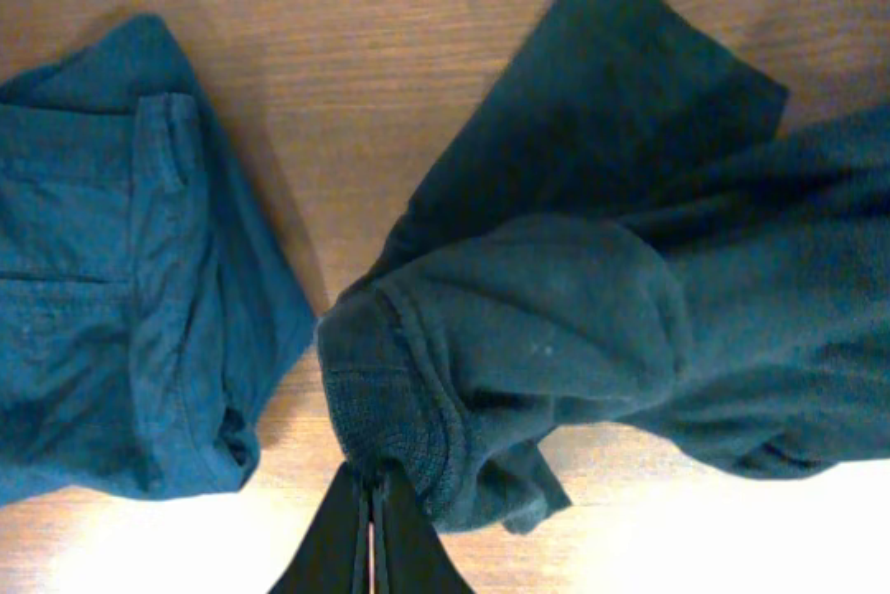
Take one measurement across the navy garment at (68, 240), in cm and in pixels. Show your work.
True size ≈ 24.0 cm
Edges: (55, 65), (87, 486)
Size in the image = √((87 − 55)² + (486 − 65)²) = 422 px
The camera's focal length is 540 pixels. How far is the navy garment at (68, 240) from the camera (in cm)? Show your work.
Distance = focal length × true size / size in the image = 540 × 24.0 / 422 = 30.7 cm
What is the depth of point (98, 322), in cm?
31.4
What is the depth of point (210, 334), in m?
0.279
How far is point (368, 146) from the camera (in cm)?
31.0
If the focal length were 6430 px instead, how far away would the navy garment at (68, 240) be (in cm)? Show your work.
Distance = focal length × true size / size in the image = 6430 × 24.0 / 422 = 365.7 cm
